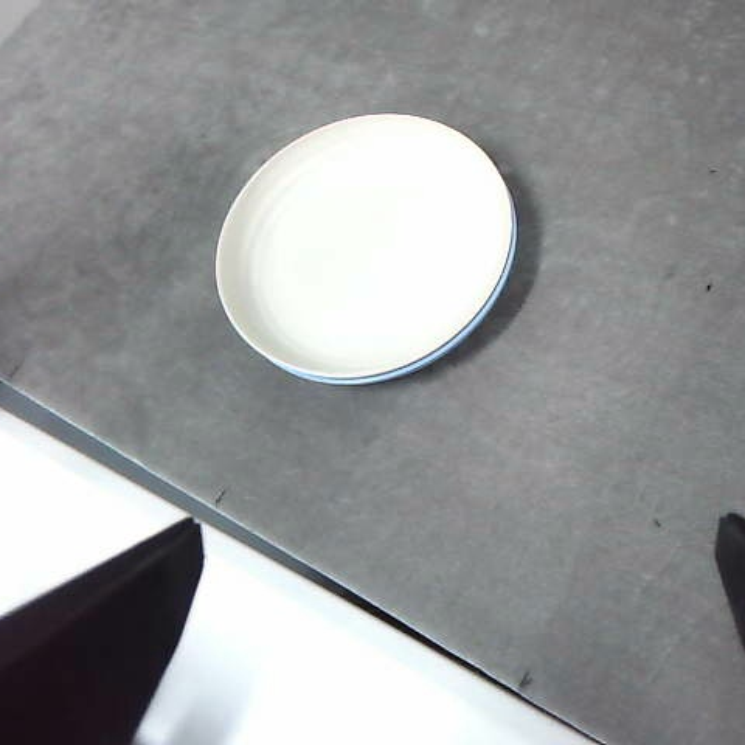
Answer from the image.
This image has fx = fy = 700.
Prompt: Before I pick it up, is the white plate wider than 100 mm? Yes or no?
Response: Yes

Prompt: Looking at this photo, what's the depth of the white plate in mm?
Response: 491 mm

